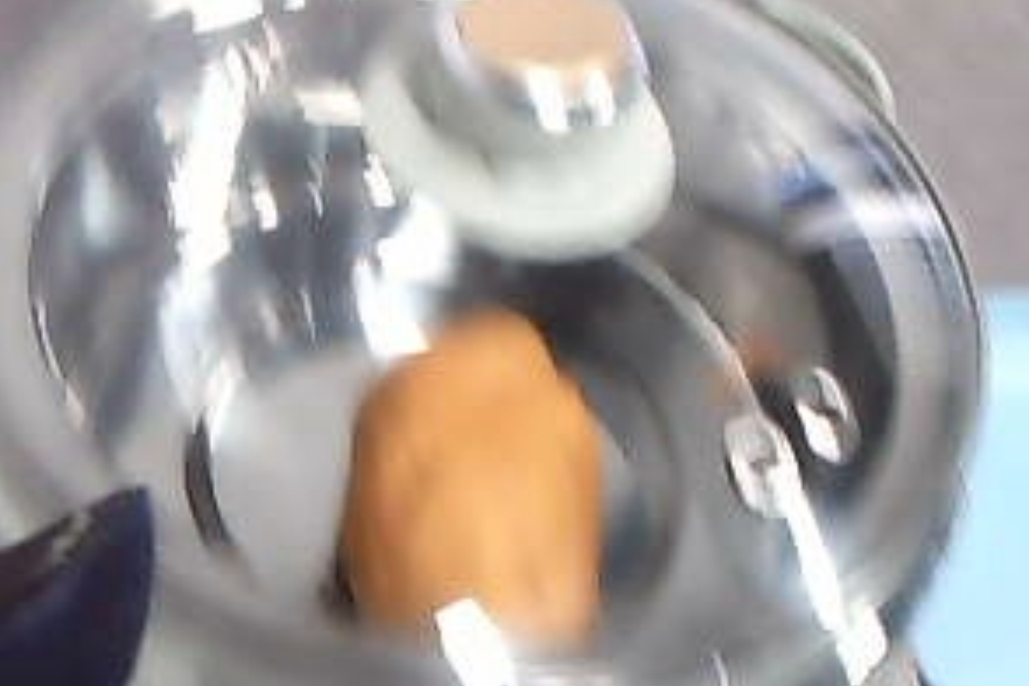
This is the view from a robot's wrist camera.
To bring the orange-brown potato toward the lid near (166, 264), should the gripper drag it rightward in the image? No
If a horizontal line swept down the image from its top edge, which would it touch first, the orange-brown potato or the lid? The lid
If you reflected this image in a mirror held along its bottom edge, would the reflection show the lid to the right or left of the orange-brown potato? Left
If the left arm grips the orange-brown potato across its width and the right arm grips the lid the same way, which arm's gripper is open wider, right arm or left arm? Right arm
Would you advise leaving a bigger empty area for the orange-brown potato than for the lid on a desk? No
